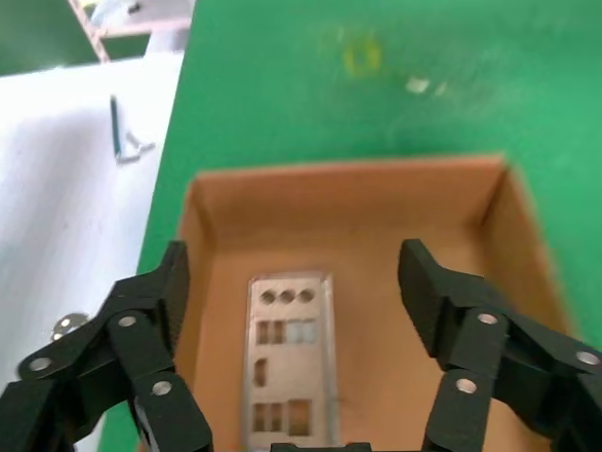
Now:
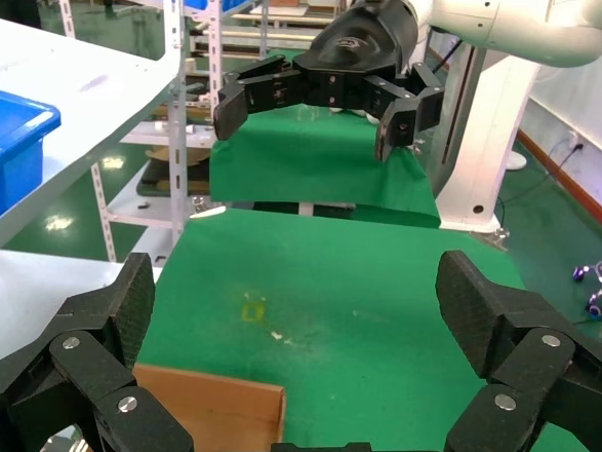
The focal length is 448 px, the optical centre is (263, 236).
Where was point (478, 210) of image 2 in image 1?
out of view
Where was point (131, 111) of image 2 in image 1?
out of view
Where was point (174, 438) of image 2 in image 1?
on the gripper
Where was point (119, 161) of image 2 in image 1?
out of view
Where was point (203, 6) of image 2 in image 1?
out of view
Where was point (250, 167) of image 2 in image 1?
out of view
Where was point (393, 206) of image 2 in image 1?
out of view
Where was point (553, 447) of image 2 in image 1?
out of view
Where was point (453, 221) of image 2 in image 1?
out of view
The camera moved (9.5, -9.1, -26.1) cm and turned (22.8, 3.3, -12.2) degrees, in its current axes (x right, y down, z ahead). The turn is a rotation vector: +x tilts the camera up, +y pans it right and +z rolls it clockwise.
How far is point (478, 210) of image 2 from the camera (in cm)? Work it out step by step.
Same point in image 1: out of view, so can't triangulate
Depth by eye ≈ 245.2 cm
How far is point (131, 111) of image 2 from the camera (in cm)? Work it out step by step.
Same point in image 1: out of view, so can't triangulate
Depth by eye ≈ 55.0 cm
